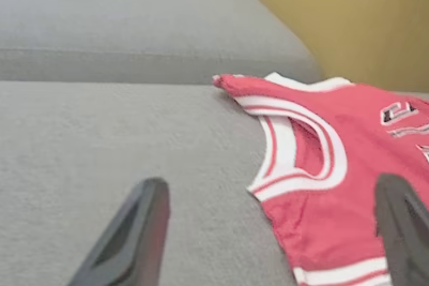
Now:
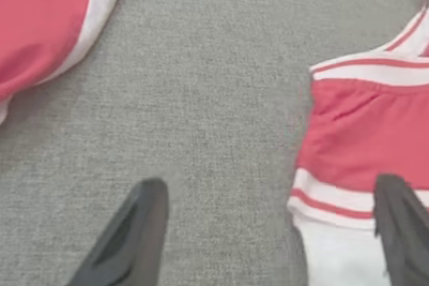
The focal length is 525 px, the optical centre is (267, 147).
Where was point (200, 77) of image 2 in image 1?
out of view
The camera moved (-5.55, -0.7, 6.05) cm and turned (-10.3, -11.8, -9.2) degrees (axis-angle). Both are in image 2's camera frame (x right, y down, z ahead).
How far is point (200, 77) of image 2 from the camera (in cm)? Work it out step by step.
In image 1: out of view, so can't triangulate
Estimated depth: about 23.4 cm
